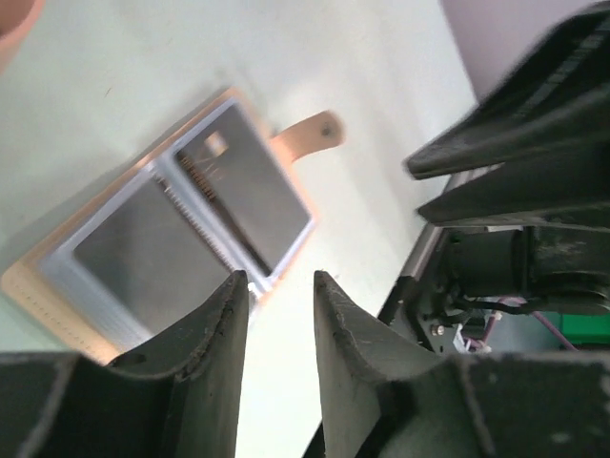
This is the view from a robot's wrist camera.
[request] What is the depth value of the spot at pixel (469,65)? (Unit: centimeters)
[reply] Approximately 60 centimeters.
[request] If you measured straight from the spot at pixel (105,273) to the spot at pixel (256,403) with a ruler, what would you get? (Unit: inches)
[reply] Approximately 5 inches.
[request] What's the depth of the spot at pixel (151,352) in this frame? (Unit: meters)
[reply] Approximately 0.08 meters.
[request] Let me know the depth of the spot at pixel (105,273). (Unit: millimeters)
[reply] Approximately 156 millimeters.
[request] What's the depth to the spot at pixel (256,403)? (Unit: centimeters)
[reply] Approximately 23 centimeters.
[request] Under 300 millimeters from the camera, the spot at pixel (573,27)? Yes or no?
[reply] Yes.
